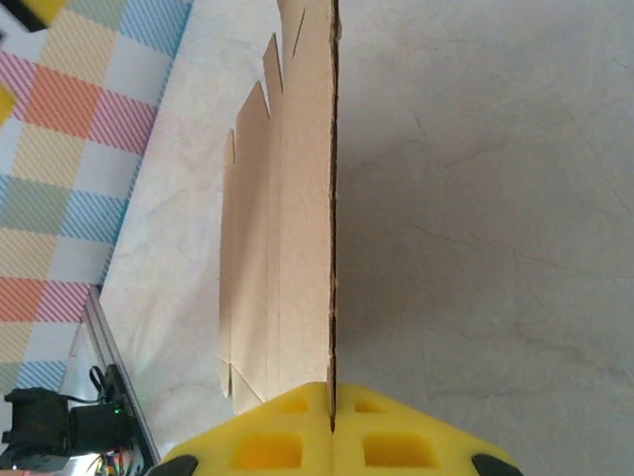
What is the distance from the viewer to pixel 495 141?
260 millimetres

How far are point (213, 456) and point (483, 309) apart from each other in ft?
0.709

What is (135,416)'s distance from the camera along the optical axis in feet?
1.874

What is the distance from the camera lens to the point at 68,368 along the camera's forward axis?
85.0 cm

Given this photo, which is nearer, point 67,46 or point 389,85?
point 389,85

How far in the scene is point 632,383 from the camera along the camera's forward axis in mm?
191

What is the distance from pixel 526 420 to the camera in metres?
0.221

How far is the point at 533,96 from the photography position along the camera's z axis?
0.247 metres

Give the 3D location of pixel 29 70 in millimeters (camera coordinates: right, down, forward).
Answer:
(-415, -242, 638)

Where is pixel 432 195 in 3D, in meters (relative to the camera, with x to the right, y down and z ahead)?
(0.076, -0.028, 0.288)

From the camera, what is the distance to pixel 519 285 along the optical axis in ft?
0.773

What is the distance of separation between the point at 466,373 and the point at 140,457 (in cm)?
45.3

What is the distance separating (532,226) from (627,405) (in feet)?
0.315

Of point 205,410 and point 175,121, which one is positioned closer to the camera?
point 205,410

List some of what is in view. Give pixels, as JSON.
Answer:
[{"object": "sheet", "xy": [298, 198]}]

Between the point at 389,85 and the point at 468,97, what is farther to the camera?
the point at 389,85

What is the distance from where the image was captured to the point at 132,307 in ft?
2.134

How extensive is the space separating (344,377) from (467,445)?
0.264m
